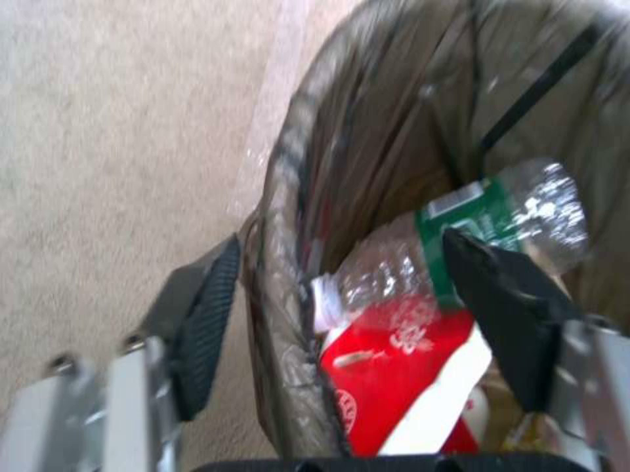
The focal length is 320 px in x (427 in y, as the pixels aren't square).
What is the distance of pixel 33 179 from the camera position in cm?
38.2

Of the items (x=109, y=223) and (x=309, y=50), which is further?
(x=309, y=50)

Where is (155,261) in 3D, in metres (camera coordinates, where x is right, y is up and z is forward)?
(-0.184, -0.020, 0.369)

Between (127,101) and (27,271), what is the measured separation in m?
0.201

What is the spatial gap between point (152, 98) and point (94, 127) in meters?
0.079

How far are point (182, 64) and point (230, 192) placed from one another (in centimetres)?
18.3

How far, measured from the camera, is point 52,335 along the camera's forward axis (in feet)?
1.079

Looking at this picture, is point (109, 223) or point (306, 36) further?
point (306, 36)

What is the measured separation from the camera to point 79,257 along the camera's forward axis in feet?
1.177

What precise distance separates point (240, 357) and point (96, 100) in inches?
13.01

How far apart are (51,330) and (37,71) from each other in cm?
28.7

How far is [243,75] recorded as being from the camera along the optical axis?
48.1 cm

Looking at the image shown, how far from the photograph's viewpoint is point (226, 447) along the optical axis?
13.18 inches

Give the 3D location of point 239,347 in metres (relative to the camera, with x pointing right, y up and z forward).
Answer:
(-0.085, -0.093, 0.365)

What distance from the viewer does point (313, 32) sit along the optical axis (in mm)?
532

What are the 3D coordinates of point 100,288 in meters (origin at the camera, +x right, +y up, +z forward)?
(-0.237, -0.041, 0.351)

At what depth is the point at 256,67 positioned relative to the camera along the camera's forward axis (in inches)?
19.34

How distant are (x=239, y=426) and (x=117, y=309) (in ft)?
0.535

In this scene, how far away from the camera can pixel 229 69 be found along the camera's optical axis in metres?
0.481

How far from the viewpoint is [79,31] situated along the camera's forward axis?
46.8cm
